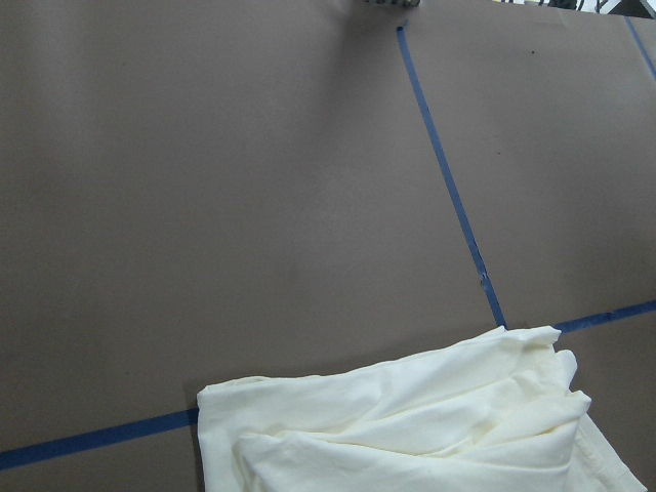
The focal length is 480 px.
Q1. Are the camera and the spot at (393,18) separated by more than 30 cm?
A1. yes

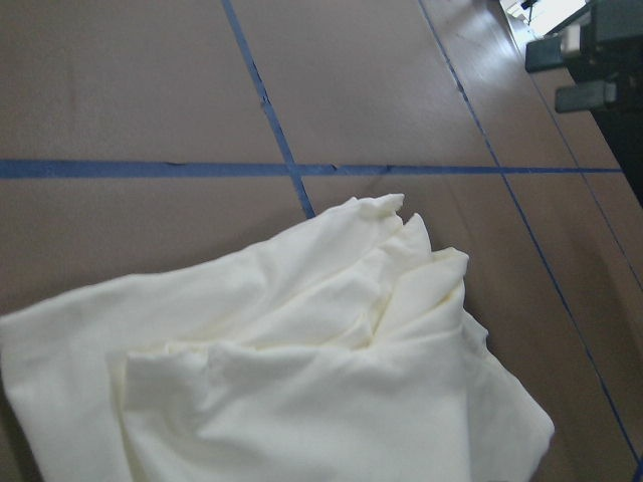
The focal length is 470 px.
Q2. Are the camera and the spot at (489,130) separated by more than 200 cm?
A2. no

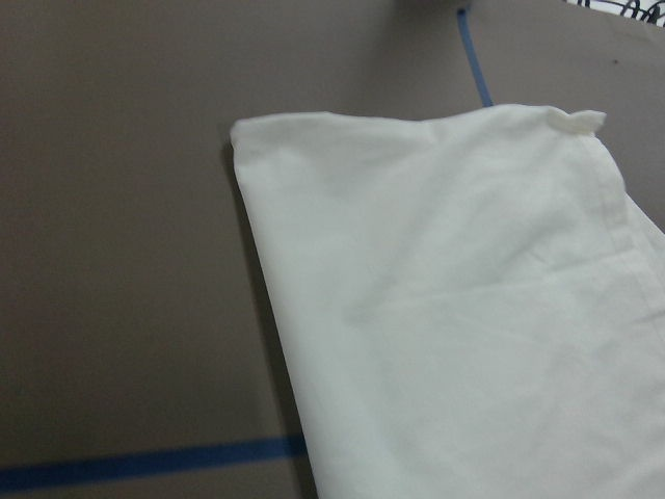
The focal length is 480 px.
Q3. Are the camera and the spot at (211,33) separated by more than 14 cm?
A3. yes

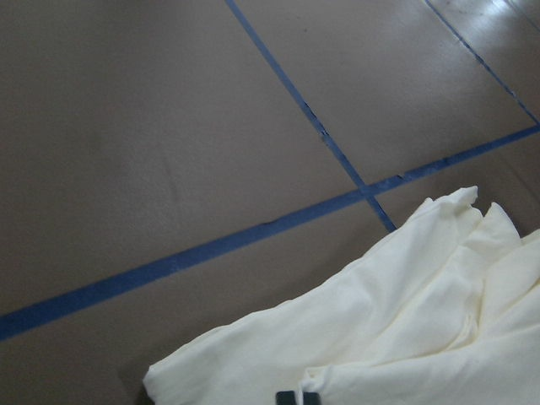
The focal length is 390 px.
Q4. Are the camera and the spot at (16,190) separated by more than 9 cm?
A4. yes

